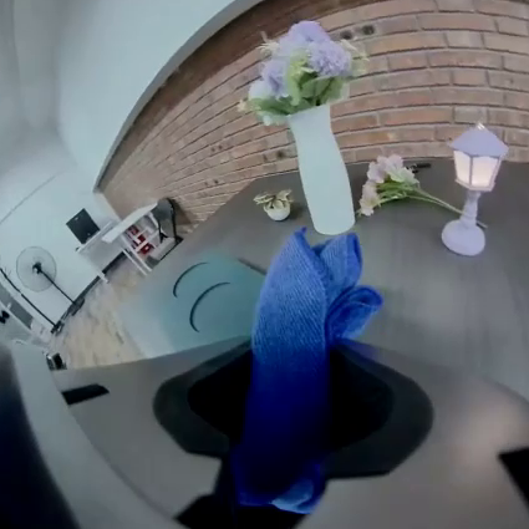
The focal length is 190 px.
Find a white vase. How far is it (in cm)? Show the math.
Pixel: (320, 182)
Edges: (301, 177), (345, 165)
Apparent size = sqrt((345 - 301)^2 + (177 - 165)^2) = 46 px
Physical size ≈ 8.4 cm
Depth = focal length * physical size / apparent size = 190 * 8.4 / 46 = 34.7 cm
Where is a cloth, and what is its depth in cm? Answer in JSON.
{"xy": [299, 336], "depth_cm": 8.3}
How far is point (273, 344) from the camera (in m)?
0.082
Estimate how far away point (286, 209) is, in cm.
47.2
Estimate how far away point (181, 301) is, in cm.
26.2
